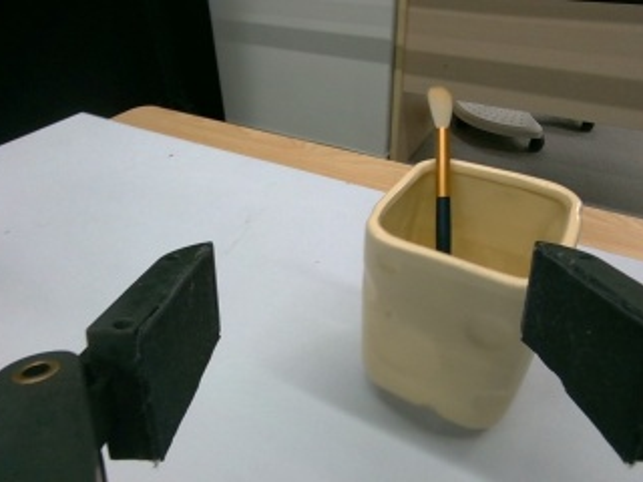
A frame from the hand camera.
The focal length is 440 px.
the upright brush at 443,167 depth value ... 0.220 meters
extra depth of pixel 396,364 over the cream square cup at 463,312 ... 0.045 meters
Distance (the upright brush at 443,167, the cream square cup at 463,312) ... 0.081 meters
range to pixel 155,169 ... 0.460 meters
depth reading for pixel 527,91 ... 1.254 meters
